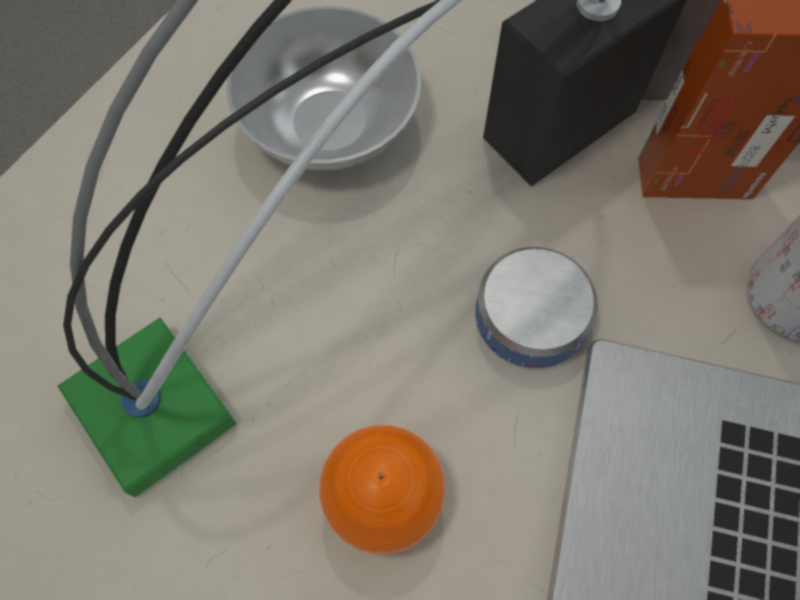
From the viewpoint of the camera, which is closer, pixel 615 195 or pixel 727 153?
pixel 727 153

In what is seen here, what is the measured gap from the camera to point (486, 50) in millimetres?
677

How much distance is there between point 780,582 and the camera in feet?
1.611

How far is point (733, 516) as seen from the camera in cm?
50.7

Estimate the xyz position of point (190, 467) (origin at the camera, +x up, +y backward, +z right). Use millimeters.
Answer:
(-116, -533, -145)

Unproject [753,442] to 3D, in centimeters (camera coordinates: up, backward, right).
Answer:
(-9.7, -52.7, 24.2)

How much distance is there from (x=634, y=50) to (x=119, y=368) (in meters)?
0.412

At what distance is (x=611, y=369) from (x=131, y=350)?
0.339 metres

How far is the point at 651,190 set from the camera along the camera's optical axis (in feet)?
1.992

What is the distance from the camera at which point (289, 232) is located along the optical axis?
1.987 feet

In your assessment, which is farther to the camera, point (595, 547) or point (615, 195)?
point (615, 195)

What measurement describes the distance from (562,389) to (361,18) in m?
0.337

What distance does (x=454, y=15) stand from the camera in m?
0.692

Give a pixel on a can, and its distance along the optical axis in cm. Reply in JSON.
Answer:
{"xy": [535, 307], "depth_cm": 54.2}

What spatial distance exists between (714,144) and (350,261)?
0.914 feet

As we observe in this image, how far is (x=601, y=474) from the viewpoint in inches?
20.44

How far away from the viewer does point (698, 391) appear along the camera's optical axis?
542 mm

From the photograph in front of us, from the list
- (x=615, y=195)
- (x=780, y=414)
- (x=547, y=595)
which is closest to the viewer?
(x=547, y=595)
